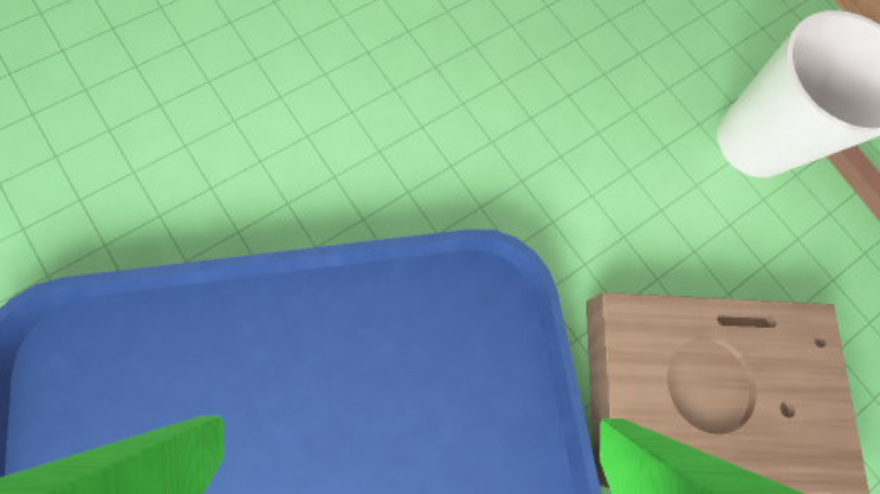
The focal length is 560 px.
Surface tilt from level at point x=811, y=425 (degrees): 0 deg
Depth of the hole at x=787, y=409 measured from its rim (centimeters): 0.6 centimeters
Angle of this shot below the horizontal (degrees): 73 deg
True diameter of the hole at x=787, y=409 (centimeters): 0.9 centimeters
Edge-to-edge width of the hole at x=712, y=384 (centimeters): 5.0 centimeters
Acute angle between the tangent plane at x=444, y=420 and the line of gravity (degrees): 90 deg
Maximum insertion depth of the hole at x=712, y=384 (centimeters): 0.6 centimeters
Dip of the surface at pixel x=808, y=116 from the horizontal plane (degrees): 84 deg
